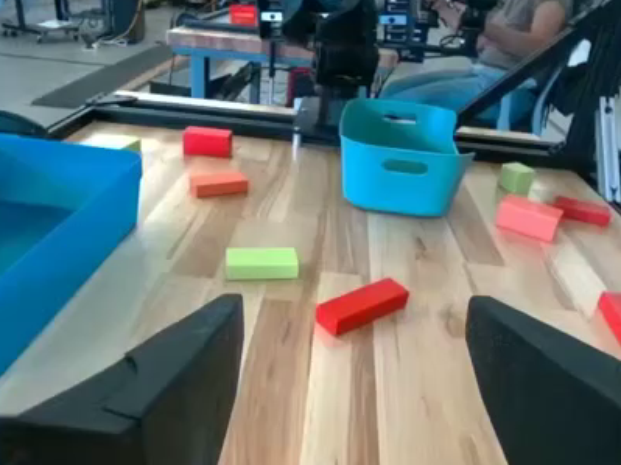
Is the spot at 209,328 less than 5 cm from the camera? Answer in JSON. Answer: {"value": false}
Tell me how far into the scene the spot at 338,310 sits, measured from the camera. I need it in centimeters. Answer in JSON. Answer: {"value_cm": 37.5}
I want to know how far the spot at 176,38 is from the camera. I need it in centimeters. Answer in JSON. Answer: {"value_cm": 172.1}
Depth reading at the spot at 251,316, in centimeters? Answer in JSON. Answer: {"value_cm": 38.2}
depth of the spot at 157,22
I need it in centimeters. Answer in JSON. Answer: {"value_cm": 488.2}
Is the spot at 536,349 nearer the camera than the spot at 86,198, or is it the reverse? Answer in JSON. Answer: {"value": "spot at 536,349"}
